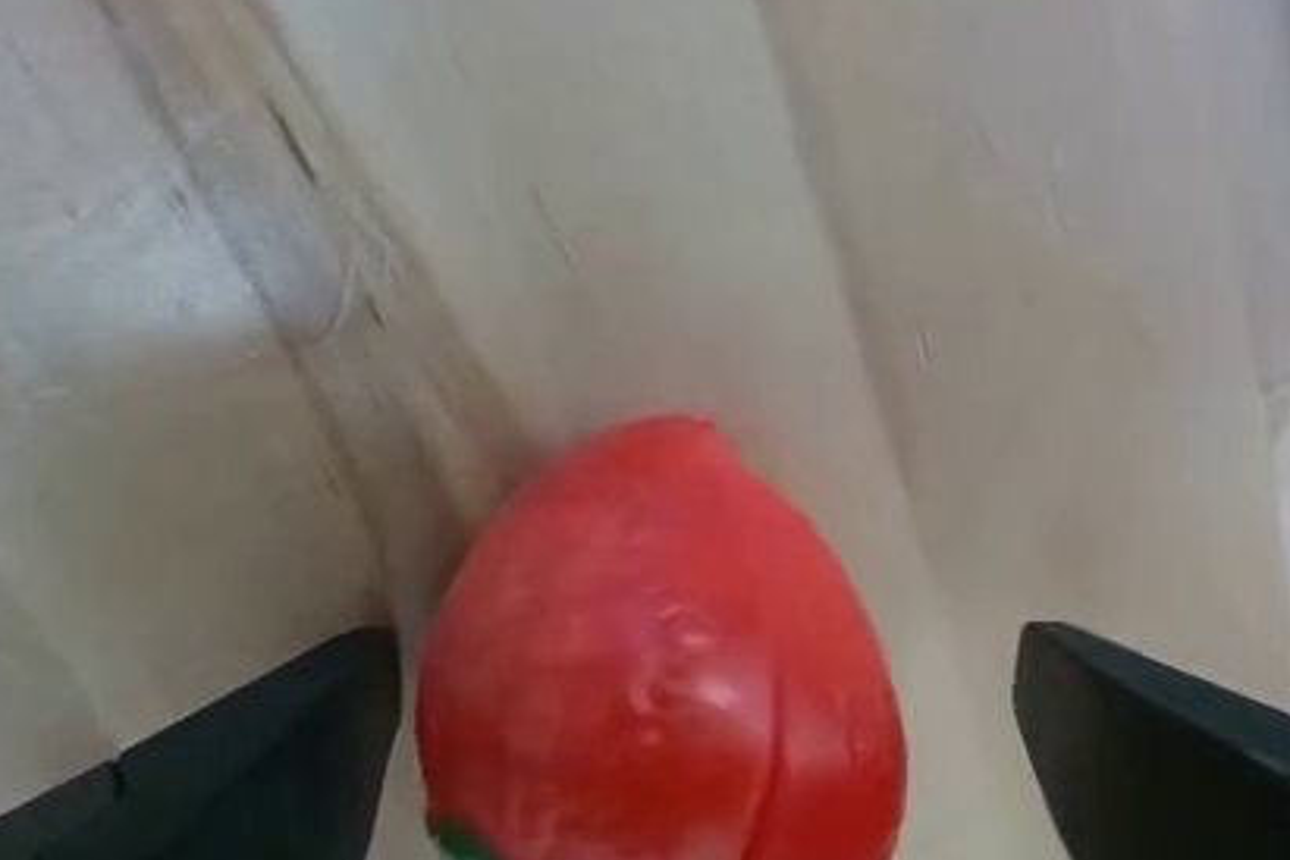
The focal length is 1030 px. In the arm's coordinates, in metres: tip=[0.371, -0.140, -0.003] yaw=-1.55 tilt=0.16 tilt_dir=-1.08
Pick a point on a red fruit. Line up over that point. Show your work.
Red fruit: at (663, 742)
Where the gripper would land: (733, 664)
Offset right in the image ~ -0.013 m
Offset up in the image ~ 0.006 m (measured in the arm's xy plane; from this camera angle, the point appears below the landing spot)
Image right, in the arm's axes = (cos(yaw), sin(yaw)) = (cos(-1.55), sin(-1.55)) = (0.021, -1.000)
Image up, in the arm's axes = (-sin(yaw), cos(yaw)) = (1.000, 0.021)
Move = offset right * image right + offset up * image up = -0.013 * (0.021, -1.000) + 0.006 * (1.000, 0.021) = (0.006, 0.013) m
Target = tip + move = (0.371, -0.140) + (0.006, 0.013) = (0.377, -0.127) m
Length of the move = sqrt(0.006**2 + 0.013**2) = 0.014 m
Lined up to begin with (within 0.02 m)? 0.014 < 0.02, so yes
